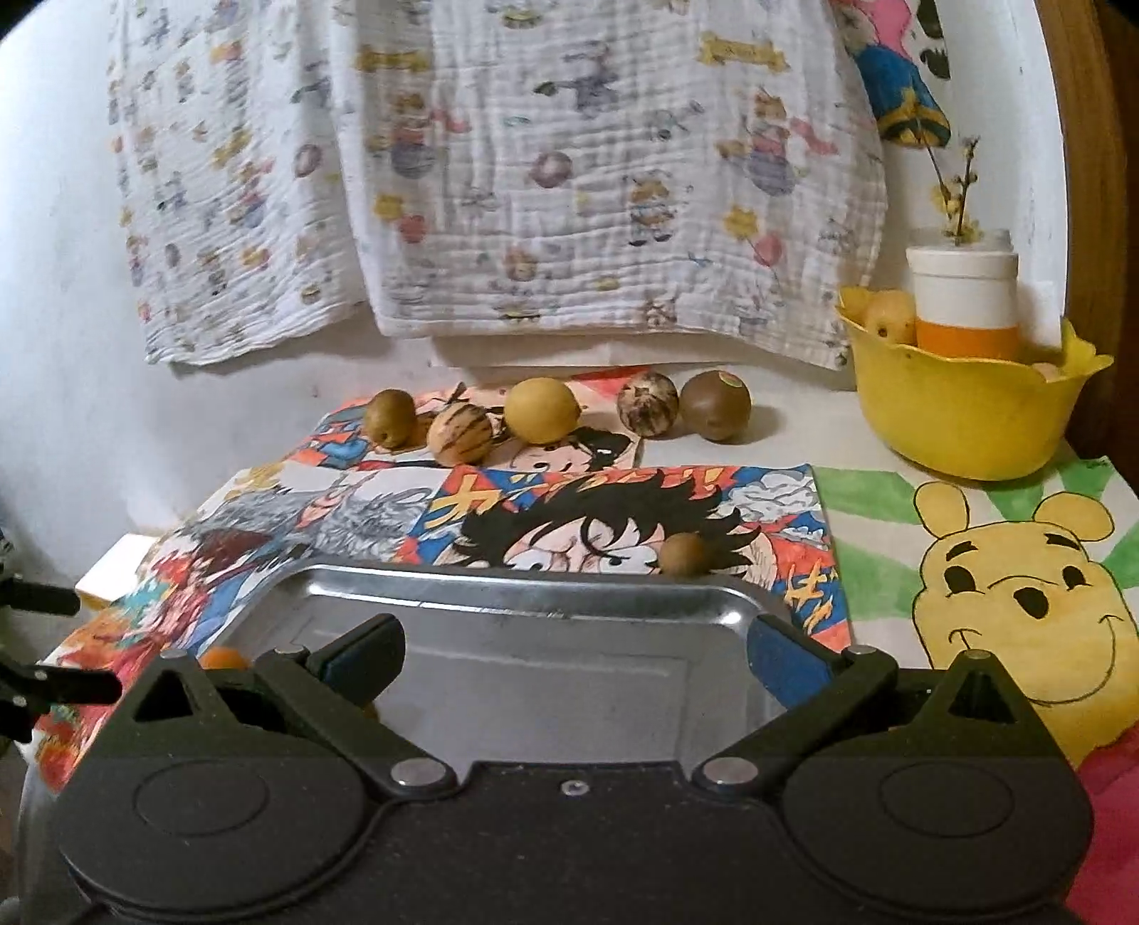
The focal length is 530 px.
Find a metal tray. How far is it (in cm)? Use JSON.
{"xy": [524, 666], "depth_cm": 23.8}
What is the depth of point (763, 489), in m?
0.332
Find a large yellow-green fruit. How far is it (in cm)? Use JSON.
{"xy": [543, 409], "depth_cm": 41.6}
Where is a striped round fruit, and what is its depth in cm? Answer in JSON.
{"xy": [460, 435], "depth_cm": 40.0}
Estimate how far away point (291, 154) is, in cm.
41.7
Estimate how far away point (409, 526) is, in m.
0.359
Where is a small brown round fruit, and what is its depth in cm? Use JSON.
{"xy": [713, 399], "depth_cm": 38.1}
